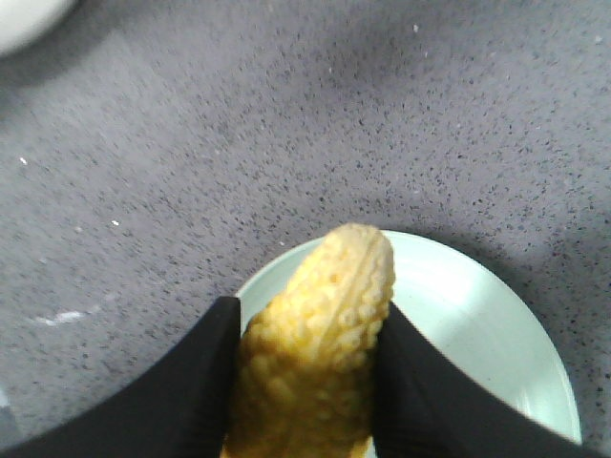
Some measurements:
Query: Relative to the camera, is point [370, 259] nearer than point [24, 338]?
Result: Yes.
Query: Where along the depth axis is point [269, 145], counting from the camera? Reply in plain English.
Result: By my estimate, point [269, 145] is 0.336m from the camera.
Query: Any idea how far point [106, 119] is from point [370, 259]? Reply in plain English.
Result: The actual distance between point [106, 119] and point [370, 259] is close to 0.325m.
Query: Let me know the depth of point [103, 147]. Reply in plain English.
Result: The estimated depth of point [103, 147] from the camera is 0.365m.
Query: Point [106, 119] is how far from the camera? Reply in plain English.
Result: The z-distance from the camera to point [106, 119] is 0.372m.
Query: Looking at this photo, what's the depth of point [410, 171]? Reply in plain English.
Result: Point [410, 171] lies at roughly 0.309m from the camera.
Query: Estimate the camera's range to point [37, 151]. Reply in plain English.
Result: From where the picture was taken, point [37, 151] is about 0.377m away.
